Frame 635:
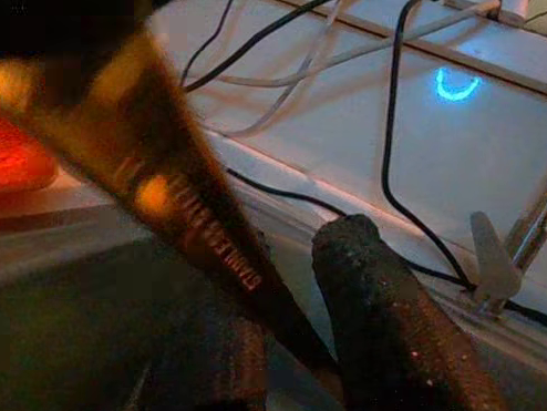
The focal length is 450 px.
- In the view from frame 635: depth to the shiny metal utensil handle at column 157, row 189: 5.5 cm.
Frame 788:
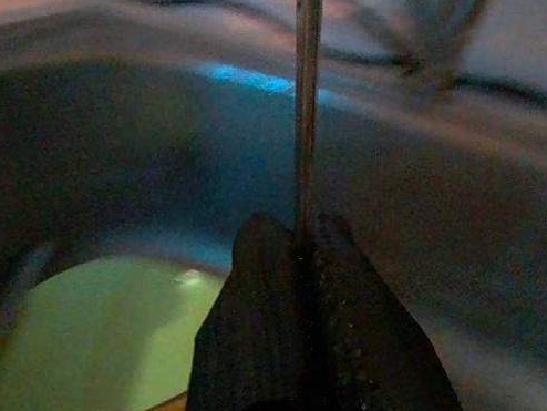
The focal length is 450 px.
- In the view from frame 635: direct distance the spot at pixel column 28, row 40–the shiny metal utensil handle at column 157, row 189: 2.1 cm.
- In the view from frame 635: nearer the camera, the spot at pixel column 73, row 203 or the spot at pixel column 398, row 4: The spot at pixel column 73, row 203.
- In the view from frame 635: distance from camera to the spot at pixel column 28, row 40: 4.2 cm.
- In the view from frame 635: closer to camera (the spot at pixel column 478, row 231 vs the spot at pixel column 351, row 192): The spot at pixel column 478, row 231.
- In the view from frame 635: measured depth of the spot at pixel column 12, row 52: 4.2 cm.
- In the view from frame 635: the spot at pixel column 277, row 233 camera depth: 40.2 cm.
